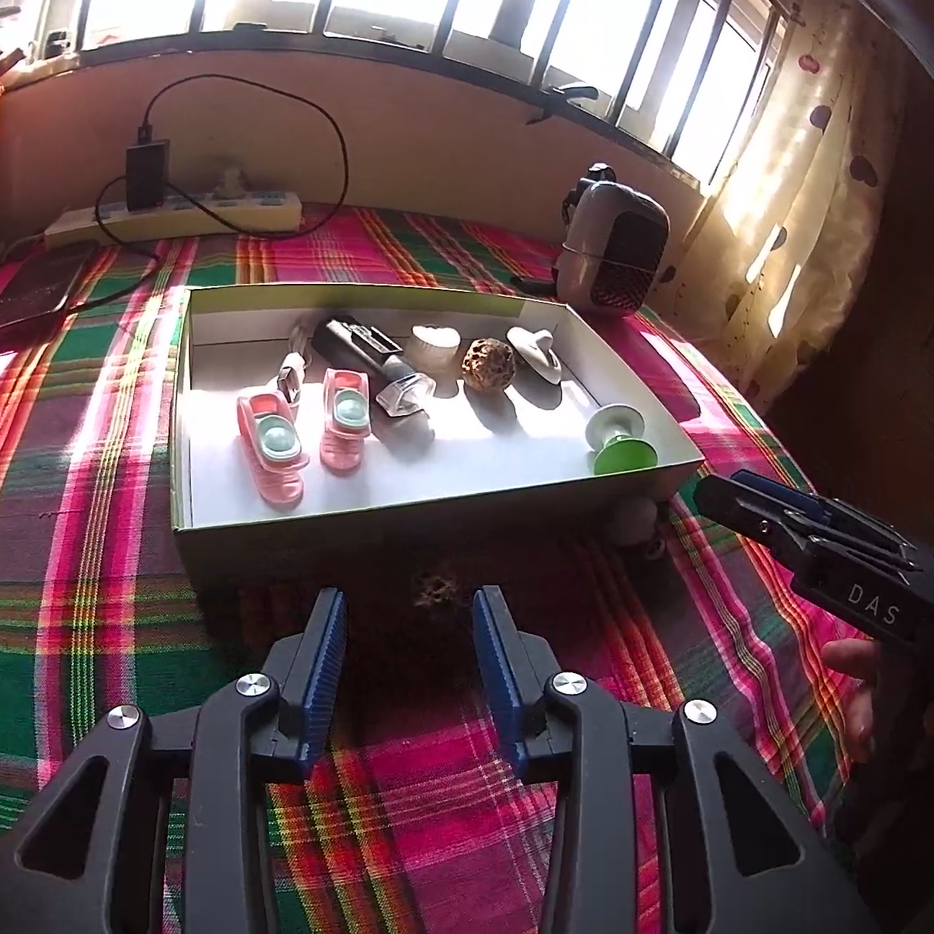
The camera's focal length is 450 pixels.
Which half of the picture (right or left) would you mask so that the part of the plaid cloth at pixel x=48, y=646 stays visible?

right

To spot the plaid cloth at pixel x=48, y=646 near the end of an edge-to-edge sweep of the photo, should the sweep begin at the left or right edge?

right

